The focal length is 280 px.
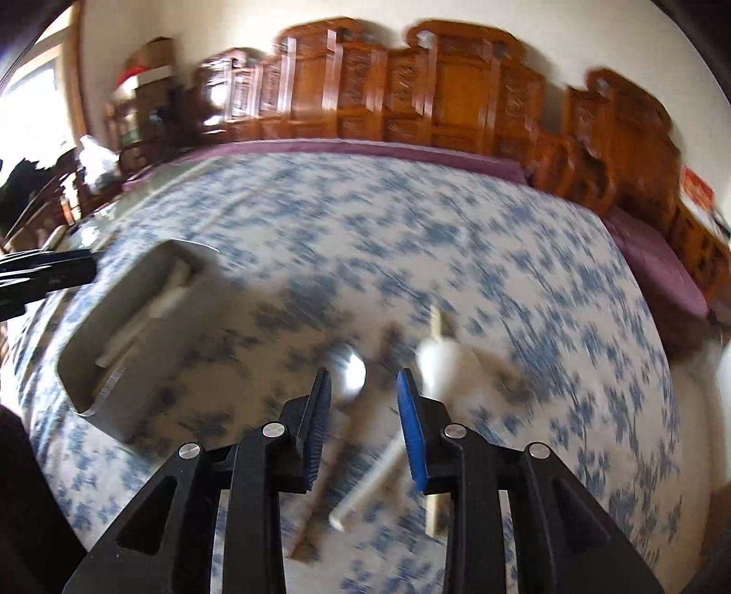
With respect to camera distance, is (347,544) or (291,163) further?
(291,163)

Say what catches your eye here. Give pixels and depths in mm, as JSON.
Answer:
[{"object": "cloth", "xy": [304, 304], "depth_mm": 269}, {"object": "white ceramic spoon", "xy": [439, 357], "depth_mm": 202}]

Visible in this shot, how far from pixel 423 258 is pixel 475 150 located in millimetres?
982

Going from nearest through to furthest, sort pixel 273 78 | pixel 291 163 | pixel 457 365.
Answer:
pixel 457 365 < pixel 291 163 < pixel 273 78

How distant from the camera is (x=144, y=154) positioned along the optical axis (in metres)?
1.158

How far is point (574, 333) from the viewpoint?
0.237 metres

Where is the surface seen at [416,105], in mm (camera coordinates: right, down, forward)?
(224, -867, 958)

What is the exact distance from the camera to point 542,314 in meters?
0.257

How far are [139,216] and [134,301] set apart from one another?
0.379 metres

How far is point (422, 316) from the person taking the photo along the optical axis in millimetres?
258

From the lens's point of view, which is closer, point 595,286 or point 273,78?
point 595,286

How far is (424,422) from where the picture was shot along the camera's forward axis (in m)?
0.086

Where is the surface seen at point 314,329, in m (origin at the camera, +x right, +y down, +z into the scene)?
(-0.044, 0.019, 0.249)

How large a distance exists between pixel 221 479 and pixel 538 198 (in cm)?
63.4

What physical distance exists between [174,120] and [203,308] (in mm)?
1937

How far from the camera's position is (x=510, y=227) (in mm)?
375

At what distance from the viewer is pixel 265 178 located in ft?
1.672

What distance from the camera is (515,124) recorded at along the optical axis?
84.8 centimetres
